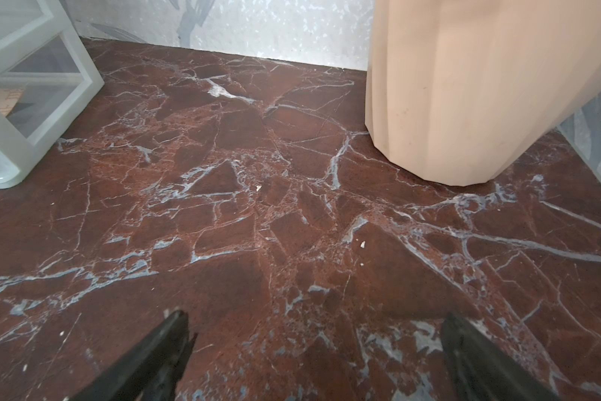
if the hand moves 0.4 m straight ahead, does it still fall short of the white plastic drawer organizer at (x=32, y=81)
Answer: no
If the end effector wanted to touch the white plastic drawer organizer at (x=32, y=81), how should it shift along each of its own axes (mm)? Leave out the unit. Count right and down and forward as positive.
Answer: (-347, -48, 261)
